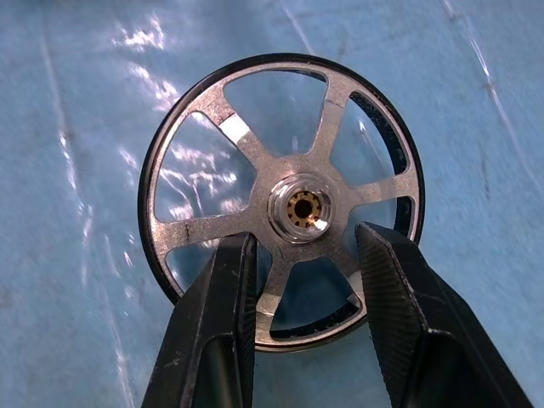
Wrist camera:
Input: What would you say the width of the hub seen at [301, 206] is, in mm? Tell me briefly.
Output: Best guess: 19 millimeters.
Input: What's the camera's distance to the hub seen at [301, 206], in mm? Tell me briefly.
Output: Somewhere near 95 millimeters.
